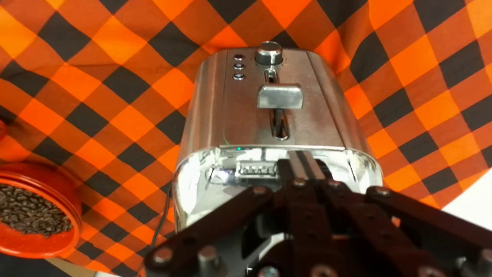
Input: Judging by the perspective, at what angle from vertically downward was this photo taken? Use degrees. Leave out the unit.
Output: 35
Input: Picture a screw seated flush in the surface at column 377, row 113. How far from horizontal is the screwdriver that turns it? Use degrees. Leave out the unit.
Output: 90
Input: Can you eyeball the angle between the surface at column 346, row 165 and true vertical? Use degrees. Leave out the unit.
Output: 79
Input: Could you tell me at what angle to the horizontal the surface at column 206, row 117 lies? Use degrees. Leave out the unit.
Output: 83
